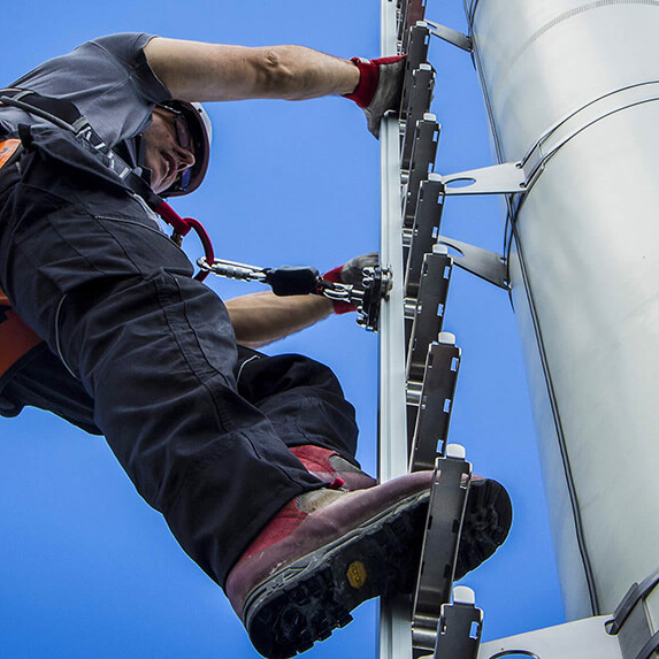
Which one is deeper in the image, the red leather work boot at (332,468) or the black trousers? The red leather work boot
